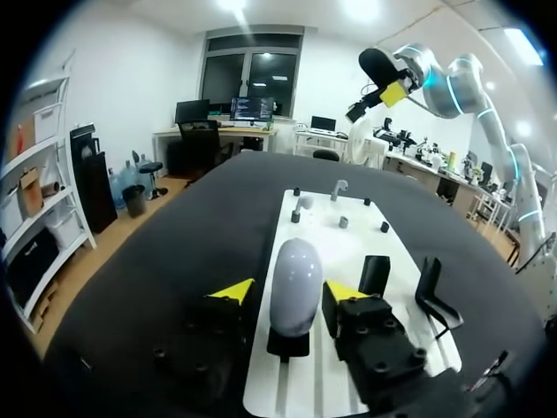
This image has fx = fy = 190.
Tell me how far into the scene the pale earbud case seen at (x=295, y=282) sits, measured from the camera. Round it. Reply in plain English.
Answer:
The picture puts the pale earbud case seen at (x=295, y=282) at a depth of 7 cm.
How far from the camera would you say the white board seen at (x=351, y=251) is? Round it. Reply in plain English.
Answer:
Relative to the camera, the white board seen at (x=351, y=251) sits at a depth of 18 cm.
Depth to the point at (x=301, y=152), please. Round it. Reply in plain English.
Answer:
The camera's distance to the point at (x=301, y=152) comes out to 239 cm.
What is the distance between the camera and the black stand seen at (x=288, y=342)? Round it. Reply in plain English.
Answer:
Looking through the camera, the black stand seen at (x=288, y=342) is about 8 cm away.
Between the point at (x=151, y=141) and the point at (x=386, y=197), which is at greater depth? Reply in plain English.
Answer:
Given the point at (x=151, y=141) and the point at (x=386, y=197), the farther one from the lens is the point at (x=151, y=141).
Range to the point at (x=141, y=127)? Round it. Reply in plain English.
Answer:
From the lens, the point at (x=141, y=127) is about 176 cm away.
I wonder if the point at (x=304, y=135) is further away from the camera than the point at (x=230, y=104). (Y/N)
Answer:
N.
